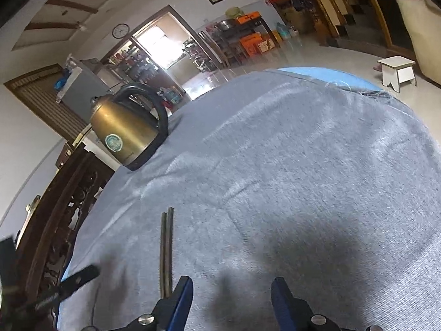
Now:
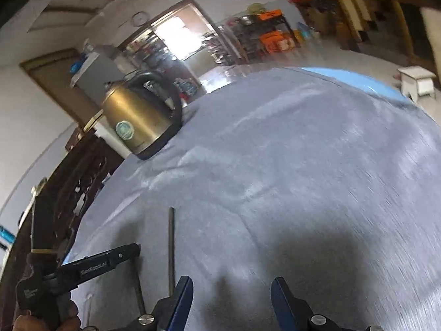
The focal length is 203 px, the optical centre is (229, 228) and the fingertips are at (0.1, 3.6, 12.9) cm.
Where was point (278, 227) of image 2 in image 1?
[262, 218]
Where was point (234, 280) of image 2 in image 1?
[228, 273]
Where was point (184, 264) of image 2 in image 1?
[178, 263]
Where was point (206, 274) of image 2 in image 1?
[199, 268]
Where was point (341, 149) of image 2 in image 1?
[316, 142]
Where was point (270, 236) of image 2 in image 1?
[256, 228]
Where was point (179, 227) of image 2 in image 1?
[172, 230]
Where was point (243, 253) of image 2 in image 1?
[232, 246]
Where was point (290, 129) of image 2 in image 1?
[269, 128]
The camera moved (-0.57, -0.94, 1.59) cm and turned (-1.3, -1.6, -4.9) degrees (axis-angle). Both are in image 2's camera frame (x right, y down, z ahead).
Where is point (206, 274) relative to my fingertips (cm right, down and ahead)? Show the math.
In image 1: (199, 268)
Lens distortion: small
With the camera's turn undone = (199, 268) rotated by (1.3, 1.6, 4.9) degrees = (202, 261)
Parallax in y = 261 − 274 = -13 px
Pixels from centre = 261 − 228 = 33 px
Depth = (focal length × move down − pixels from centre × move ahead) / parallax = (203 × (-0.94) − 33 × 1.59) / (-13) = (-190.82 − 52.47) / (-13) = -243.29 / (-13) = 18.7 cm
Right of the camera ≈ -2.2 cm
Down from the camera ≈ 4.4 cm
From the fingertips = (right, down, depth) − fingertips = (-2.2, 4.4, 18.7) − (0.1, 3.6, 12.9) = (-2.3, 0.8, 5.8) cm
Between the fingers? no
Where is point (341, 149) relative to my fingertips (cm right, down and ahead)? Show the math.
In image 1: (316, 142)
Lens distortion: too large to triangulate
Depth ≈ 17.2 cm
Right of the camera ≈ 11.3 cm
Down from the camera ≈ -7.9 cm
From the fingertips = (right, down, depth) − fingertips = (11.3, -7.9, 17.2) − (0.1, 3.6, 12.9) = (11.2, -11.5, 4.3) cm
Between the fingers? no
